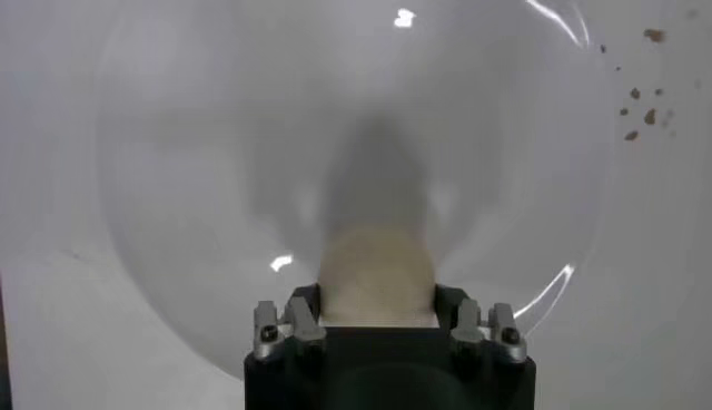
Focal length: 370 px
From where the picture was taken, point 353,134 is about 0.240 m away.
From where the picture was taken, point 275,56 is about 0.232 m away.
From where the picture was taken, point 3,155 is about 0.232 m away.
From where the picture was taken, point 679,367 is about 0.281 m away.
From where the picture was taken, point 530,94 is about 0.242 m away.
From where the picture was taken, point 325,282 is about 0.228 m away.
